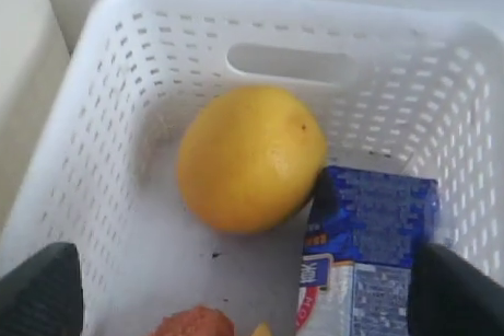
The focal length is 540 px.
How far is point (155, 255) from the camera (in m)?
0.235
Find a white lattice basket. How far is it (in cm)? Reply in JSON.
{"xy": [410, 90], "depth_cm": 21.3}
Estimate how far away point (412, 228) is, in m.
0.192
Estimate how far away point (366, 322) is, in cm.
17.8
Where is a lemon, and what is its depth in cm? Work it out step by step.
Location: (252, 153)
Opposite edges: (195, 214), (304, 105)
Apparent span = √((304 − 195)² + (214 − 105)²) = 154 px
Actual span ≈ 6.2 cm
Depth = focal length × actual span ÷ apparent span = 540 × 6.2 ÷ 154 = 21.7 cm
